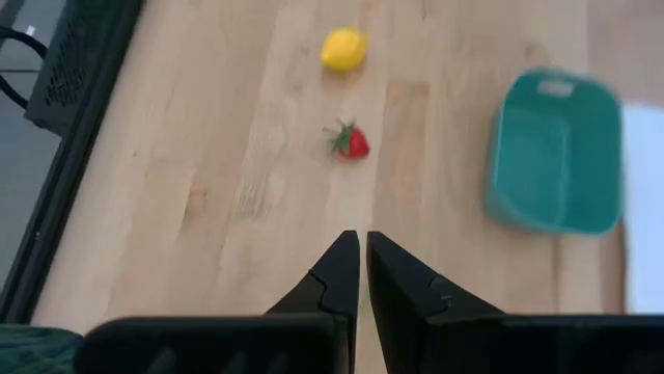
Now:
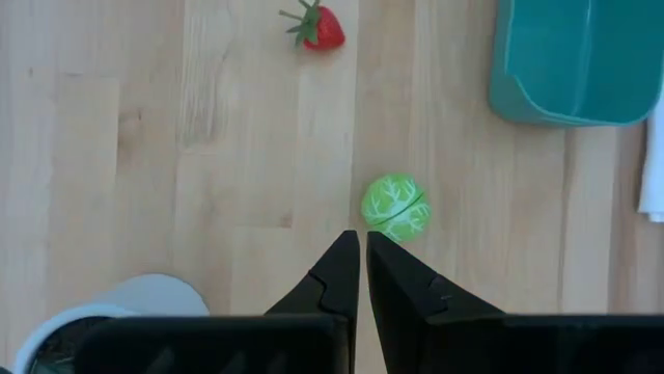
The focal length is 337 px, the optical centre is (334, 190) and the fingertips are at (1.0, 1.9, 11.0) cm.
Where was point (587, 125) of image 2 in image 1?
[568, 232]
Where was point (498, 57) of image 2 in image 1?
[489, 174]
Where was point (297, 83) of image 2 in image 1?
[329, 180]
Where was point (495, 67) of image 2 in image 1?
[488, 181]
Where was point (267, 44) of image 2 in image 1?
[309, 150]
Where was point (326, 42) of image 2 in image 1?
[355, 152]
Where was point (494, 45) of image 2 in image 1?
[487, 164]
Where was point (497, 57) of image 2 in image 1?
[489, 174]
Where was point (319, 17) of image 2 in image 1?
[352, 135]
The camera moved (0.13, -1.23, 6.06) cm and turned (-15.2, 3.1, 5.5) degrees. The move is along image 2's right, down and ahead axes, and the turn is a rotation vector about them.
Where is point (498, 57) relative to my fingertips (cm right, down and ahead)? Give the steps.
Same point in image 1: (489, 174)
Lens distortion: small
Corrected for the turn = (489, 174) rotated by (15.2, -3.1, -5.5) degrees = (468, 68)
Parallax in x = 468 - 498 = -30 px
Pixels from centre = 468 - 334 = 134 px
Depth = (focal length · move right - pixels from centre · move ahead) / parallax = (337 · 0.13 - 134 · 6.06) / (-30) = (43.81 - 812.04) / (-30) = -768.23 / (-30) = 25.6 cm
Right of the camera ≈ 12.6 cm
Down from the camera ≈ -10.2 cm
Offset = (right, down, depth) - fingertips = (12.6, -10.2, 25.6) - (1.0, 1.9, 11.0) = (11.6, -12.1, 14.6) cm
If I closed now, would that point be between the fingertips? no
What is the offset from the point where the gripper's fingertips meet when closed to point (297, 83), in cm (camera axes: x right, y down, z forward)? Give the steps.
Same point in image 1: (329, 180)
Lens distortion: small
Corrected for the turn = (329, 180) rotated by (15.2, -3.1, -5.5) degrees = (305, 89)
Parallax in x = 305 - 297 = 8 px, too small to triangulate
Depth ≈ 27.4 cm
Right of the camera = (x - centre x) · depth / focal length = (297 - 334) · 27.4 / 337 = -3.0 cm
Down from the camera = (y - centre y) · depth / focal length = (83 - 190) · 27.4 / 337 = -8.7 cm
Offset = (right, down, depth) - fingertips = (-3.0, -8.7, 27.4) - (1.0, 1.9, 11.0) = (-4.0, -10.6, 16.4) cm
If I closed now, would that point be between the fingertips? no
